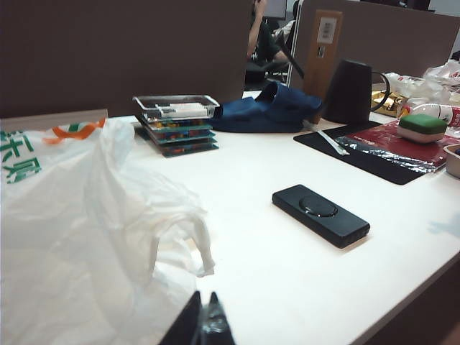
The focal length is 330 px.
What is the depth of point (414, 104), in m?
1.065
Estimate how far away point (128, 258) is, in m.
0.232
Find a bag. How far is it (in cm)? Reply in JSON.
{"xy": [99, 269], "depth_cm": 26.5}
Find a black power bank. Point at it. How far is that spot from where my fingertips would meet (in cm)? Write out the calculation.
Where the fingertips would meet: pixel (204, 304), depth ≈ 9.5 cm
Black power bank: pixel (336, 224), depth ≈ 45.9 cm
Ahead = object depth − fingertip depth = 45.9 − 9.5 = 36.4 cm
Right of the fingertips ≈ 15.0 cm
Down from the fingertips ≈ 3.4 cm
Distance = √(ahead² + right² + down²) = √(36.4² + 15.0² + 3.4²) = 39.5 cm
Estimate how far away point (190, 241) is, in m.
0.427
